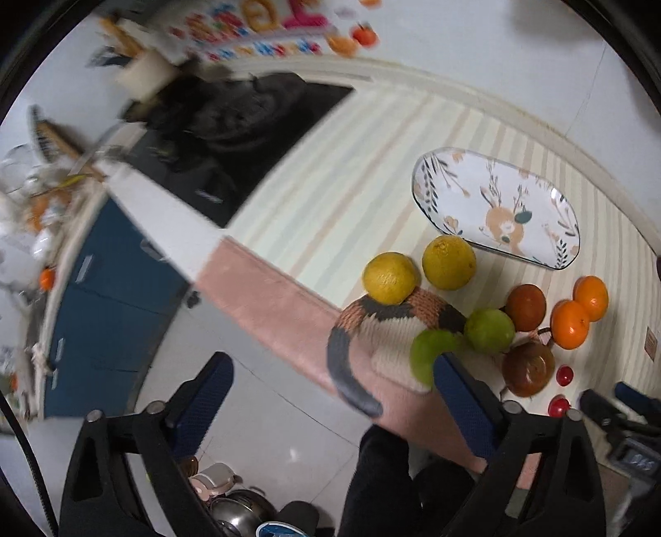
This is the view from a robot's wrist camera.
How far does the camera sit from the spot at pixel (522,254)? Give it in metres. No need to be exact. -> Approximately 0.26 metres.
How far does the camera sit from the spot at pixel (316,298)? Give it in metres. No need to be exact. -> Approximately 0.31 metres.
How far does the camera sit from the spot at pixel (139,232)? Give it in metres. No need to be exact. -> Approximately 0.82 metres.
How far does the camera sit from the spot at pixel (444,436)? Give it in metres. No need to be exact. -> Approximately 0.23 metres.
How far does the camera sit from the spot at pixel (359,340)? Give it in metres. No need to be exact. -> Approximately 0.28 metres.
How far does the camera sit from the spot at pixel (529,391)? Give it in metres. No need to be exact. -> Approximately 0.19 metres.
